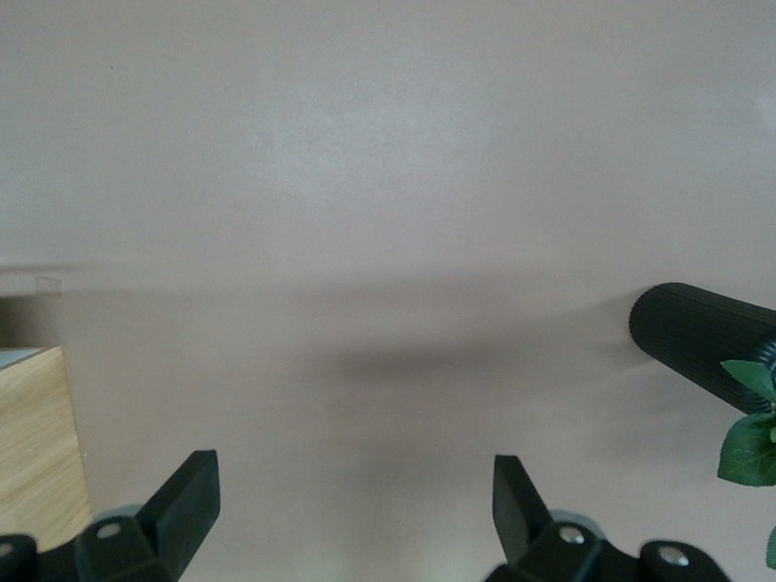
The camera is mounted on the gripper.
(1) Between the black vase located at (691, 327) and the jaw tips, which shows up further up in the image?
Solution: The black vase located at (691, 327) is further up in the image.
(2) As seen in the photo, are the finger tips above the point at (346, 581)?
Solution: Yes.
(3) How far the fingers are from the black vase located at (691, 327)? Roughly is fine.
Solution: Estimated at 41 cm.
